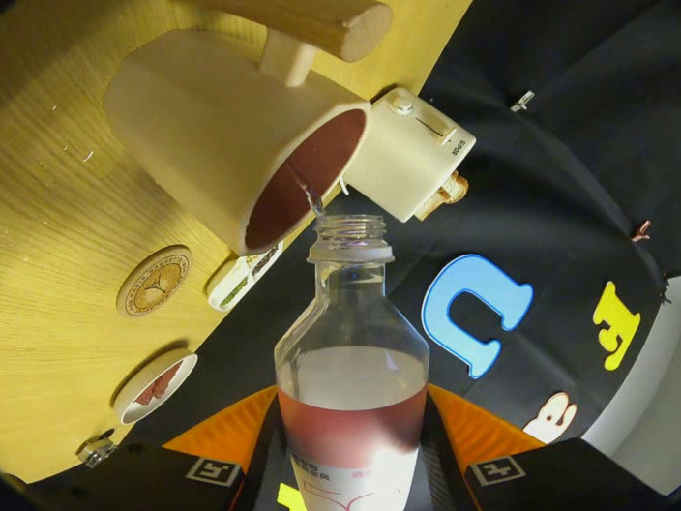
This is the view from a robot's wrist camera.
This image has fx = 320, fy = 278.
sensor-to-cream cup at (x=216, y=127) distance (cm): 9
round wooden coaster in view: YES
